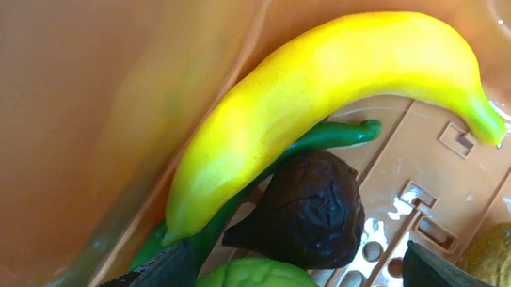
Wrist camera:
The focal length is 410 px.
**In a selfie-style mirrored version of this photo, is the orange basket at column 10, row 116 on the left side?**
No.

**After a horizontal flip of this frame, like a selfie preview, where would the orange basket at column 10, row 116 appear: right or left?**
Right.

